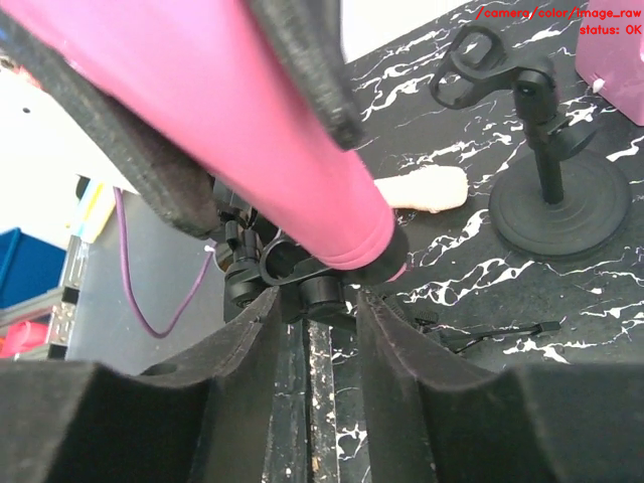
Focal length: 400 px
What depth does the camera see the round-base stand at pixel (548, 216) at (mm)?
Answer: 353 mm
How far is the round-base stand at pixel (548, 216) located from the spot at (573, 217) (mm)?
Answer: 19 mm
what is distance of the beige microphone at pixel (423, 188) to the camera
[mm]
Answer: 406 mm
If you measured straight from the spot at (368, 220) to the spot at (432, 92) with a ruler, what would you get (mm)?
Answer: 179 mm
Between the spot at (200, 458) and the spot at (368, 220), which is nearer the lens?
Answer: the spot at (200, 458)
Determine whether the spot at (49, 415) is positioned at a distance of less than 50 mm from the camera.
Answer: yes
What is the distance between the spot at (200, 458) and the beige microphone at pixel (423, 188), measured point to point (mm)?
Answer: 377 mm
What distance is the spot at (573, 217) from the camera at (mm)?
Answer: 345 mm
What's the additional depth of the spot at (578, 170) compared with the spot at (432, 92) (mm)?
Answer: 104 mm
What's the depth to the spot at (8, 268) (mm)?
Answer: 1475 mm
